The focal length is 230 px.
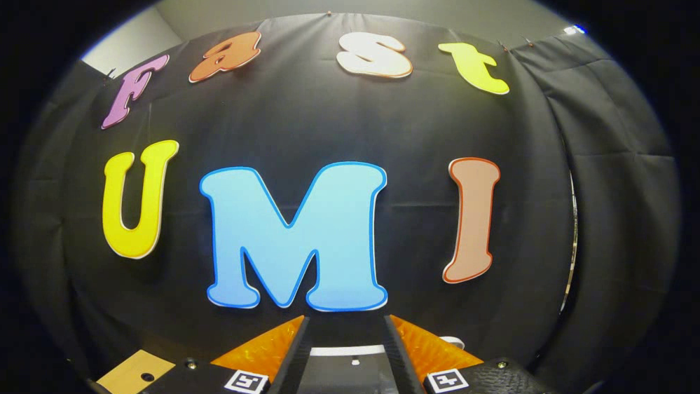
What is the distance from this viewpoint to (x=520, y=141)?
0.452 metres

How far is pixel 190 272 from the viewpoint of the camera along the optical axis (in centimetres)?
33.5

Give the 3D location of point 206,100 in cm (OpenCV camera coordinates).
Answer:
(-31.5, -26.0, 38.2)

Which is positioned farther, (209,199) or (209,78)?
(209,78)

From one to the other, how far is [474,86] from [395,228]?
1.589 ft

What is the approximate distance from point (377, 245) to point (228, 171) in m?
0.304

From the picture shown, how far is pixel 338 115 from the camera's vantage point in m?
0.405

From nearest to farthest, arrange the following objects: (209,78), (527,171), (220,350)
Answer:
(220,350) < (209,78) < (527,171)

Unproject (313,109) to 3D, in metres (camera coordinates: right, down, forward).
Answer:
(-0.069, -0.195, 0.403)

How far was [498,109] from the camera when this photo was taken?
0.459m

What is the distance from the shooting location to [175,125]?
1.183 ft

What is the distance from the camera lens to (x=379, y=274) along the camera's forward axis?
36.8 cm

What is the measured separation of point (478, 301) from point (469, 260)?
13.6 cm

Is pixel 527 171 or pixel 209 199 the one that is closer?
pixel 209 199

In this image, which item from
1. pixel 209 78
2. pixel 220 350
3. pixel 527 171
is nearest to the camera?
pixel 220 350

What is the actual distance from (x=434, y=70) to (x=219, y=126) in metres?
0.524

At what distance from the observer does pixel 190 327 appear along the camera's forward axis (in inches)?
12.60

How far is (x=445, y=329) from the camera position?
0.395 metres

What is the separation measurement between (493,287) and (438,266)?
0.648ft

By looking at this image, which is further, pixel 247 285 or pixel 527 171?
pixel 527 171

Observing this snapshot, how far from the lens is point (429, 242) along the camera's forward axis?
39.1cm

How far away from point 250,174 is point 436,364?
0.382 meters

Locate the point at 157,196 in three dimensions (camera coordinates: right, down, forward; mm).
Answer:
(-389, -18, 329)
